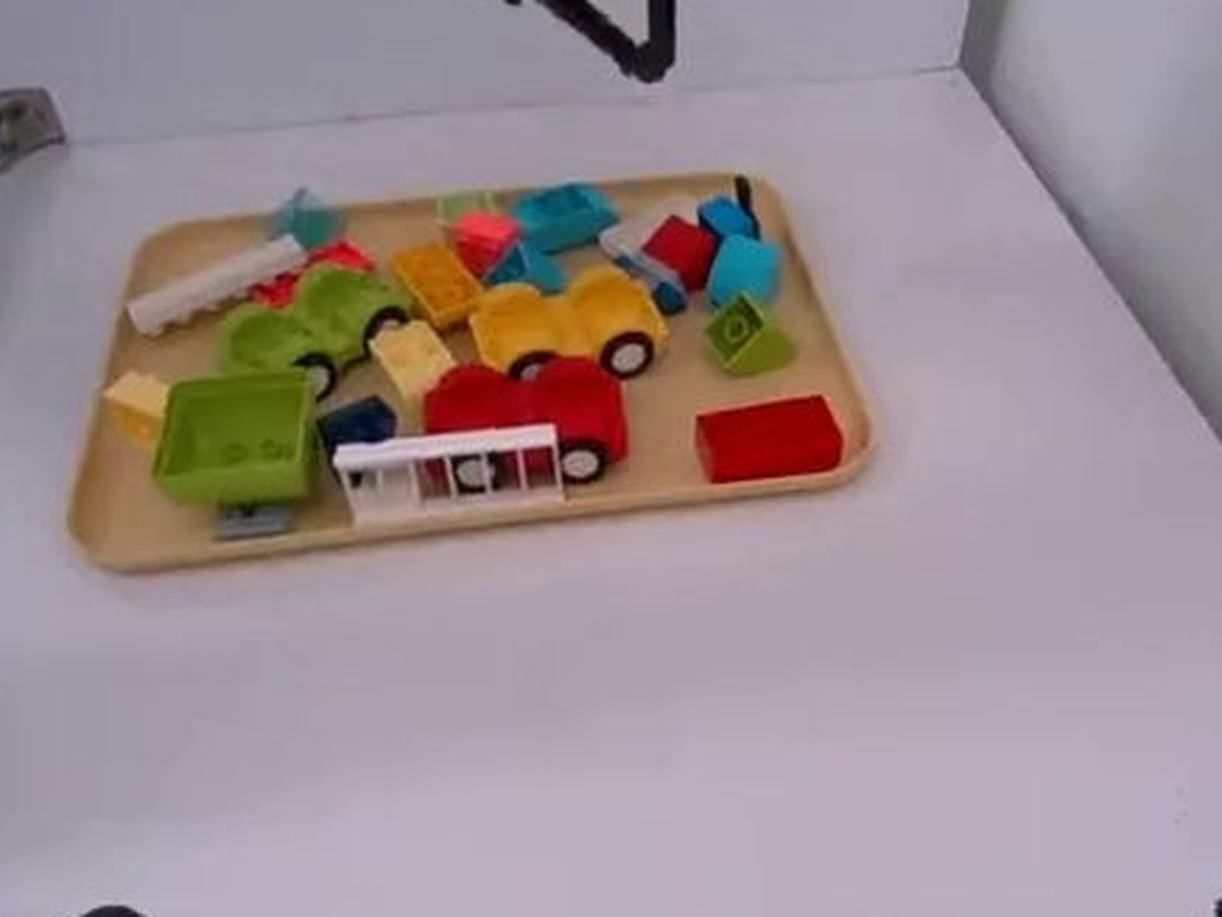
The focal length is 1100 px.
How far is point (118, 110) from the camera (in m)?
0.713
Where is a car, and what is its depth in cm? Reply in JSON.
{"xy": [571, 395], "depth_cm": 52.2}
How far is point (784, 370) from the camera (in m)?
0.577
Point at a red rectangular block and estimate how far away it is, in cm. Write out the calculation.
Pixel: (789, 437)
Opposite edges: (701, 453), (836, 430)
Apparent size = √((836 − 701)² + (453 − 430)²) = 137 px
True size ≈ 6.5 cm
Depth = focal length × true size / apparent size = 1100 × 6.5 / 137 = 52.2 cm
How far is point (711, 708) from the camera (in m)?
0.448
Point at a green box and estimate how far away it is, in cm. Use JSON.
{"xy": [236, 440], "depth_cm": 50.4}
